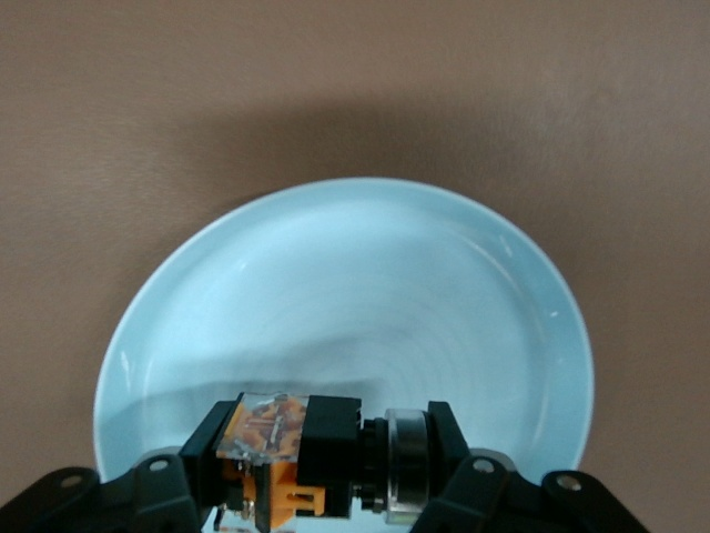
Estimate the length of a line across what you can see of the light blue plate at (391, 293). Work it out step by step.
Actual size ≈ 16.7 cm
Edge pixels: (118, 328), (585, 330)
Size in the image = √((585 - 118)² + (330 - 328)²) = 467 px
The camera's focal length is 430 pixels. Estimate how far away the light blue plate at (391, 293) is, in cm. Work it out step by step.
Distance from the camera = focal length · actual size / size in the image = 430 · 16.7 / 467 = 15.4 cm
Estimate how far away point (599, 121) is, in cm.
16.7
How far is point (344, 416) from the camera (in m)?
0.140
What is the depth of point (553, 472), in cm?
10.8
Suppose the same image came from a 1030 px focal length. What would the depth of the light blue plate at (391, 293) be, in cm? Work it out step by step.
Distance from the camera = focal length · actual size / size in the image = 1030 · 16.7 / 467 = 36.8 cm
